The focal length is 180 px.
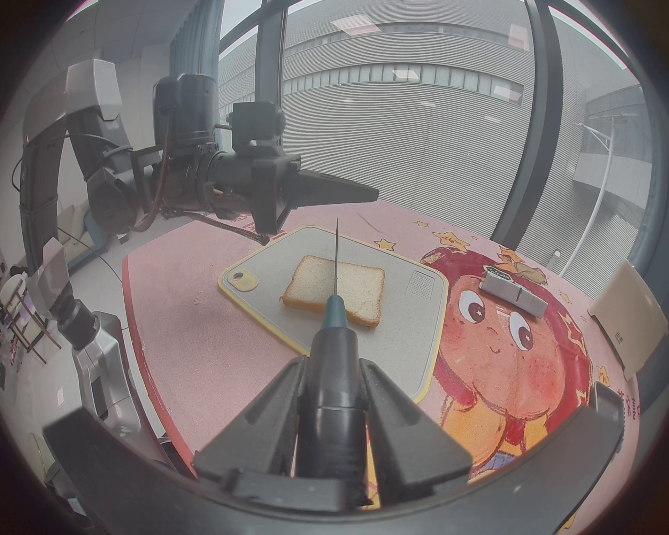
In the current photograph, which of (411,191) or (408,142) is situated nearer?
(408,142)

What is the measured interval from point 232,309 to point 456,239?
431 millimetres

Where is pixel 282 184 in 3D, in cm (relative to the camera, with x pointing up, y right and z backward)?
(5.8, -3.7, -11.9)

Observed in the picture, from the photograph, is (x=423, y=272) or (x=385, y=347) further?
(x=423, y=272)

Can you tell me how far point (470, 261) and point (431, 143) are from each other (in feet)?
2.213

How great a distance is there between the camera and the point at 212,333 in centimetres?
15.3

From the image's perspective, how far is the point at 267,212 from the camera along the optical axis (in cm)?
11.3

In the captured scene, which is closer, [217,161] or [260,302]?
[217,161]

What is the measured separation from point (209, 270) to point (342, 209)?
12.37 inches

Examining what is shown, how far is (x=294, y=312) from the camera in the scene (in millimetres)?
180

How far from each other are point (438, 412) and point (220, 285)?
0.259m

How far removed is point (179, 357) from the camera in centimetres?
12.7

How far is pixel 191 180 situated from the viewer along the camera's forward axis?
4.58 inches

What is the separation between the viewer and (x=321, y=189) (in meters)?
0.145

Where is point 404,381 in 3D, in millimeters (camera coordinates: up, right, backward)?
(-95, 58, -130)

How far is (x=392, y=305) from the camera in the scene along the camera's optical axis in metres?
0.196

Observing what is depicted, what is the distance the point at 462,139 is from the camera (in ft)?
1.845

